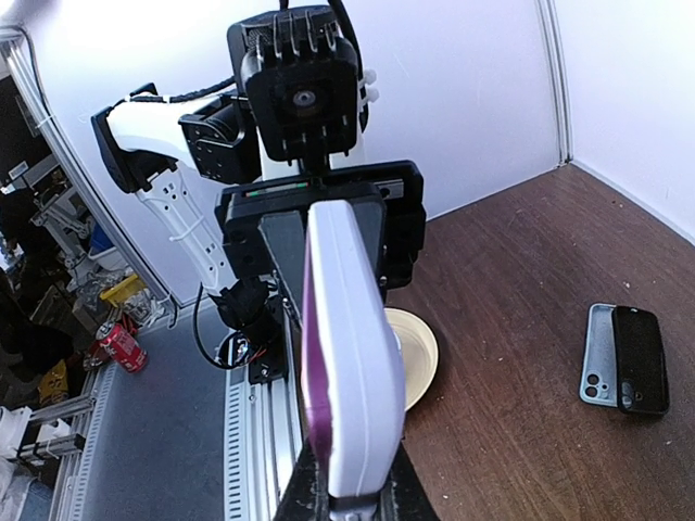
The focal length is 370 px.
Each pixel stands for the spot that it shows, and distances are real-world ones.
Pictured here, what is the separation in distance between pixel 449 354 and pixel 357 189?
0.39 metres

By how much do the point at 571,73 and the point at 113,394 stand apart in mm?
1216

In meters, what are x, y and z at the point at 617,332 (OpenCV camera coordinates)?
(0.331, 0.093, 0.373)

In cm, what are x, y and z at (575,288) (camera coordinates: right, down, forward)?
(33.7, 4.6, 48.9)

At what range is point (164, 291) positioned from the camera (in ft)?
2.54

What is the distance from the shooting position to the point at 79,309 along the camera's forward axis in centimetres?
249.4

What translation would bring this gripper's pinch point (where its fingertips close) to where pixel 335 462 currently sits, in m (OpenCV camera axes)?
(-0.005, -0.016, -0.030)

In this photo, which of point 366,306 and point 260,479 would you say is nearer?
point 366,306

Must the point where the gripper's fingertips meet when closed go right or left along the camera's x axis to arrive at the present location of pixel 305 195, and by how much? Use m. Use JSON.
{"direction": "left", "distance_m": 0.023}

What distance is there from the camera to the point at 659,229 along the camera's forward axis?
494 millimetres

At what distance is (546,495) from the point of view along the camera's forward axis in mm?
297

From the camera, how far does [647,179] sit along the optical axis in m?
0.54

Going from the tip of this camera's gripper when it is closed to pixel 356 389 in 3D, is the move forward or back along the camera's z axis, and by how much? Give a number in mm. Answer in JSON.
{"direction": "back", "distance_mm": 30}

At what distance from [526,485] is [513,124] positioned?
2.304ft

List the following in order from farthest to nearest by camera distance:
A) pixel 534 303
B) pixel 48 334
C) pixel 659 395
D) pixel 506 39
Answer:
1. pixel 48 334
2. pixel 506 39
3. pixel 534 303
4. pixel 659 395

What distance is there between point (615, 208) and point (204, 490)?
841 mm

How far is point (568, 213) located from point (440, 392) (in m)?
0.43

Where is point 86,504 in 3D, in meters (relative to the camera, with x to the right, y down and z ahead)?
(-0.480, 0.443, 0.436)

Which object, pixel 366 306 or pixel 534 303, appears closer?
pixel 366 306

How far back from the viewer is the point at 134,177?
40.7 cm

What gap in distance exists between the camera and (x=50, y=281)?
2.83m

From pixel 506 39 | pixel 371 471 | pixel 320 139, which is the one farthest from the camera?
pixel 506 39

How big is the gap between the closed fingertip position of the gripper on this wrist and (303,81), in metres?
0.12

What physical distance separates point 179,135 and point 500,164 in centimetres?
69.9

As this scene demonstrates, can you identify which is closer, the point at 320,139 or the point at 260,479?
the point at 320,139

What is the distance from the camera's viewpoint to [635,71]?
458 millimetres

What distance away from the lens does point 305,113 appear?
0.418ft
